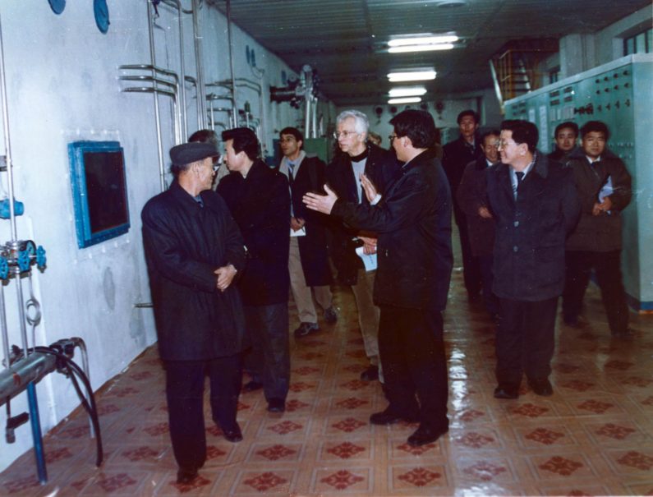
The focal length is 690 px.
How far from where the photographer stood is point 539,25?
9727mm

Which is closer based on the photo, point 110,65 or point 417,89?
point 110,65

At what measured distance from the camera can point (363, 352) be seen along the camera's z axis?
4945mm

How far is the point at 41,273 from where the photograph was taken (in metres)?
3.59

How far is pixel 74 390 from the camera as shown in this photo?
13.2ft

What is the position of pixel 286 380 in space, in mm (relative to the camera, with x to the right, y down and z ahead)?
(-227, 745, 3898)

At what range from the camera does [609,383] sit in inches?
161

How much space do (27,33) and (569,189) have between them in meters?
2.96

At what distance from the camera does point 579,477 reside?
291 cm

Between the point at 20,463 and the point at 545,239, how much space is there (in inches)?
114

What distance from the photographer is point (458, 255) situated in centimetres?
953

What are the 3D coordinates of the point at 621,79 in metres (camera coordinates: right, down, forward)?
(2.37, -1.36, 5.56)

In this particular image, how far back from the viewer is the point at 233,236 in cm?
323

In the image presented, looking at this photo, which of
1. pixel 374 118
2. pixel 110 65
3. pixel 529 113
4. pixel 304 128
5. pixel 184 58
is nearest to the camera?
pixel 110 65

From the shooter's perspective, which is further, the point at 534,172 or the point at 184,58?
the point at 184,58

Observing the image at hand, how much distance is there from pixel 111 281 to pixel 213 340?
1.80 m

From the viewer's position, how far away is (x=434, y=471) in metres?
3.04

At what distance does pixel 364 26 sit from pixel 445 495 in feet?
23.7

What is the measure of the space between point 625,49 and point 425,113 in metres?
8.03

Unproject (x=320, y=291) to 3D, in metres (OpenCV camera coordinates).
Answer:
(-0.05, 0.36, 5.91)

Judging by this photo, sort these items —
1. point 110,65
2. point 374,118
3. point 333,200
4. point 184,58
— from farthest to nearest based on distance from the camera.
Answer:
1. point 374,118
2. point 184,58
3. point 110,65
4. point 333,200

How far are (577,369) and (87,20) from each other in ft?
12.2

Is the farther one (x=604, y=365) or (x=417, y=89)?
(x=417, y=89)
